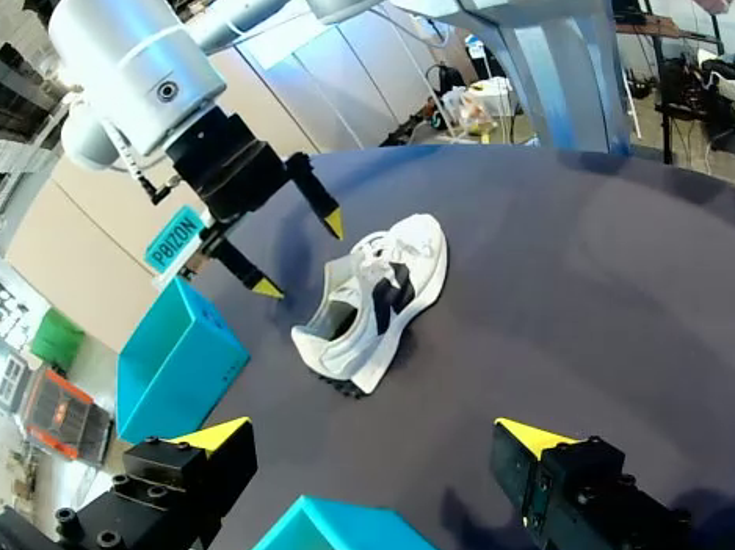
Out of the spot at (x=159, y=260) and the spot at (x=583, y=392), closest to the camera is the spot at (x=583, y=392).
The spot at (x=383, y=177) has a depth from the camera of 0.786 meters.
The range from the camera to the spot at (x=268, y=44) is 1.680 meters.
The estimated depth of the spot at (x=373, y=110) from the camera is 2.611 meters.
